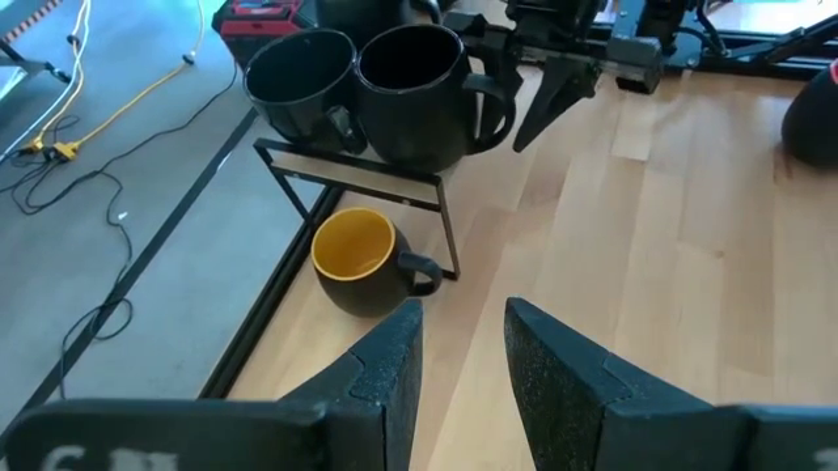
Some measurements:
Input: If the photo were read like a map with north at the top, which of the black mug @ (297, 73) or the yellow lip would be further south? Format: JSON
Output: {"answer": "the yellow lip"}
Input: If objects were handed over in order from the top of the image to the bottom, which of the yellow lip or the black mug would be handed over first? Format: JSON
Output: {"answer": "the black mug"}
